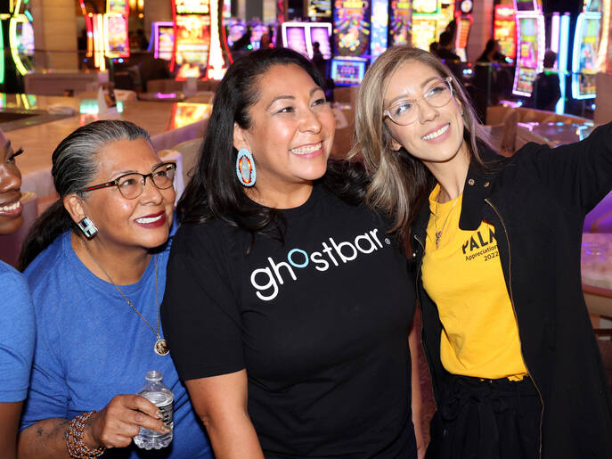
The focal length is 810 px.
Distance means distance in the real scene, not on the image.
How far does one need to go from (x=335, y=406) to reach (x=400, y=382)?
7.1 inches

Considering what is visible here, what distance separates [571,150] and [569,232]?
17 centimetres

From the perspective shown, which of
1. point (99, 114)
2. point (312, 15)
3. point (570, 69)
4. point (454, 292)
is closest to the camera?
point (454, 292)

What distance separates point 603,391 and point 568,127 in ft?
18.1

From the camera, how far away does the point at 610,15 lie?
19.8ft

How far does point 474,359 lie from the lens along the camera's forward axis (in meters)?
1.70

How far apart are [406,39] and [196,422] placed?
11689 millimetres

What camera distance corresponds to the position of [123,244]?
1.60 metres

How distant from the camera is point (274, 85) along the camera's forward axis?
5.25 ft

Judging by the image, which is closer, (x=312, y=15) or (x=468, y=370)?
(x=468, y=370)

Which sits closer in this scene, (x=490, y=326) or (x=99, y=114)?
(x=490, y=326)

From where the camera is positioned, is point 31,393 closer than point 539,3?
Yes

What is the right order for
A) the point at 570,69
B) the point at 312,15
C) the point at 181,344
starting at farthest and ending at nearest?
the point at 312,15
the point at 570,69
the point at 181,344

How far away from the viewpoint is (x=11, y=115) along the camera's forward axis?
6033 millimetres

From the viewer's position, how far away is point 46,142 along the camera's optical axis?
14.9 ft

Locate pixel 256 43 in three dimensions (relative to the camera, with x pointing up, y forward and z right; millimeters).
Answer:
(4022, 17620, -1068)

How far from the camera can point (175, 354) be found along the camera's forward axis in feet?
4.75

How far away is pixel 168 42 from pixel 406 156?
1140 cm

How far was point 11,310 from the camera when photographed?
52.3 inches

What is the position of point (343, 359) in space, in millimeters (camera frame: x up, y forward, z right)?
(-243, 1528, 71)

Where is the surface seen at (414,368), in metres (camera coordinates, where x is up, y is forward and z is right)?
(-0.31, 1.80, 0.24)

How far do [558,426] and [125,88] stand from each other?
1205cm

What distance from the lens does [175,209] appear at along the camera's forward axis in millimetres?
1685
